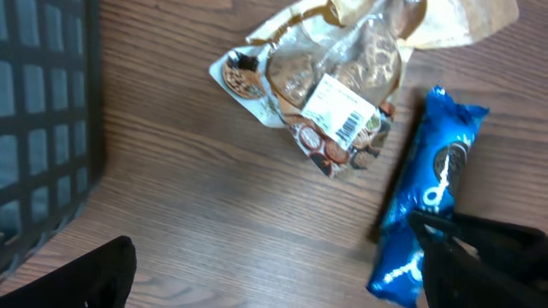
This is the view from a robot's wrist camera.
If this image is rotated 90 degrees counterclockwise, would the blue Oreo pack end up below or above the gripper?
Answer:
above
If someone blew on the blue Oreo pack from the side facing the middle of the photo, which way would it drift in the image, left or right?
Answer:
right
